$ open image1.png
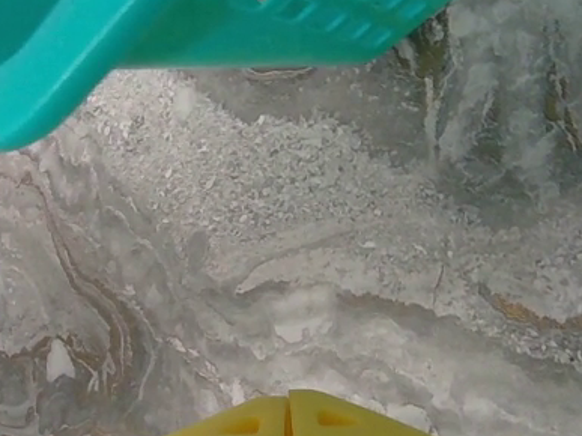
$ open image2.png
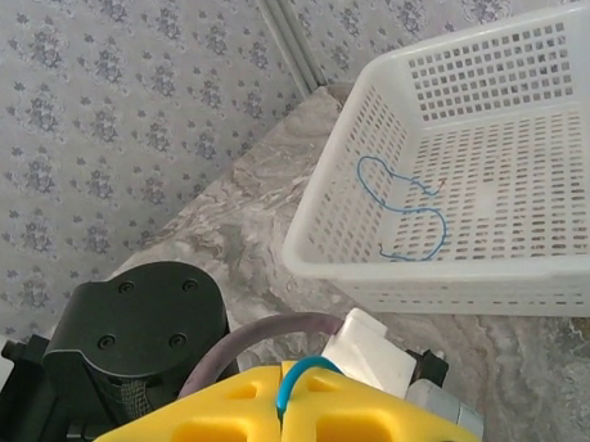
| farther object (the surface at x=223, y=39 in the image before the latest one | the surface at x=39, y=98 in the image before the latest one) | the surface at x=223, y=39 in the image before the latest one |
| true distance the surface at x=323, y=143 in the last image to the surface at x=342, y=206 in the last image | 26.6 cm |
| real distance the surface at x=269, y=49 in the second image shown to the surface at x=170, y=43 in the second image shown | 18.7 cm |
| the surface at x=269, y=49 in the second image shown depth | 86.6 cm |
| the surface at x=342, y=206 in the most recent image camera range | 48.6 cm |
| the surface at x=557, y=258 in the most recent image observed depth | 30.3 cm |
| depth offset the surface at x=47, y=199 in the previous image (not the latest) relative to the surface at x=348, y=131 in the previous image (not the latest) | 9.8 cm |
